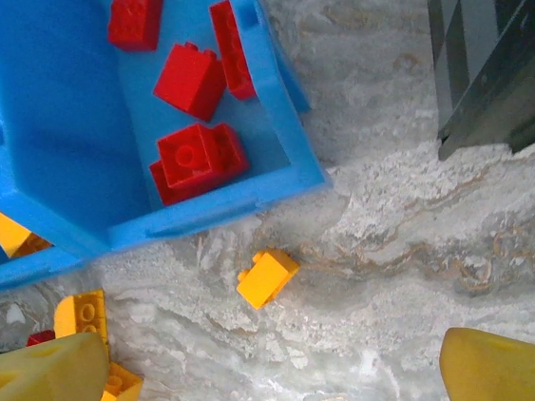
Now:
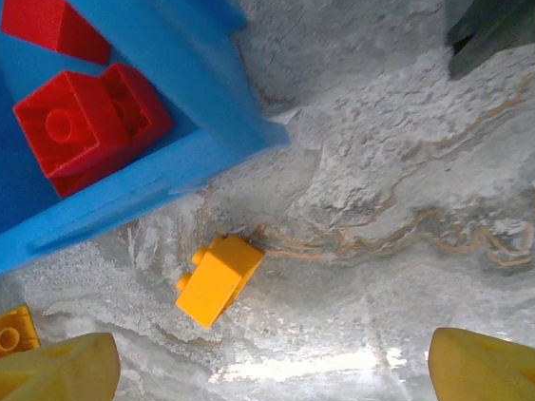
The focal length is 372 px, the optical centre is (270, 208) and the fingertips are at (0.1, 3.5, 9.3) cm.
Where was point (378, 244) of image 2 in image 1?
[383, 266]
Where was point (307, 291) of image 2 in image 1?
[328, 296]
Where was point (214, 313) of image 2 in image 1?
[263, 299]
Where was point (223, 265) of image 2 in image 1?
[277, 262]
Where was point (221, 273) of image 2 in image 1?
[275, 268]
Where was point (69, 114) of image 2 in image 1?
[193, 149]
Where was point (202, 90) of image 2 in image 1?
[300, 144]
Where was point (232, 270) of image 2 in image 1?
[282, 267]
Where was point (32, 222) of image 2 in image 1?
[153, 215]
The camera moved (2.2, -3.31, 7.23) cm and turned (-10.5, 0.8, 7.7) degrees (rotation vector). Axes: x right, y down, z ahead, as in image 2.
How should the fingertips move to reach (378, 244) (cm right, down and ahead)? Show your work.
Match in image 1: (383, 266)
Lens distortion: small
Corrected for the turn = (383, 266) rotated by (10.5, -0.8, -7.7) degrees = (379, 182)
Shift in y = 182 - 244 = -62 px
Pixels from centre = 182 - 208 = -26 px
Depth = (focal length · move down - pixels from centre · move ahead) / shift = (372 · (-3.31) - (-26) · 7.23) / (-62) = (-1231.32 - (-187.98)) / (-62) = -1043.34 / (-62) = 16.8 cm
Right of the camera = (x - centre x) · depth / focal length = (378 - 270) · 16.8 / 372 = 4.9 cm
Down from the camera = (y - centre y) · depth / focal length = (244 - 208) · 16.8 / 372 = 1.6 cm
From the fingertips = (right, down, depth) - fingertips = (4.9, 1.6, 16.8) - (0.1, 3.5, 9.3) = (4.8, -1.9, 7.5) cm
Is that point where the fingertips would close? no
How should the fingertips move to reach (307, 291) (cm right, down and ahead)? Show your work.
Match in image 1: (328, 296)
Lens distortion: small
Corrected for the turn = (328, 296) rotated by (10.5, -0.8, -7.7) degrees = (328, 218)
Shift in y = 218 - 291 = -73 px
Pixels from centre = 218 - 208 = 10 px
Depth = (focal length · move down - pixels from centre · move ahead) / shift = (372 · (-3.31) - 10 · 7.23) / (-73) = (-1231.32 - 72.3) / (-73) = -1303.62 / (-73) = 17.9 cm
Right of the camera = (x - centre x) · depth / focal length = (307 - 270) · 17.9 / 372 = 1.8 cm
Down from the camera = (y - centre y) · depth / focal length = (291 - 208) · 17.9 / 372 = 4.0 cm
From the fingertips = (right, down, depth) - fingertips = (1.8, 4.0, 17.9) - (0.1, 3.5, 9.3) = (1.7, 0.5, 8.6) cm
Is that point where the fingertips would close? no
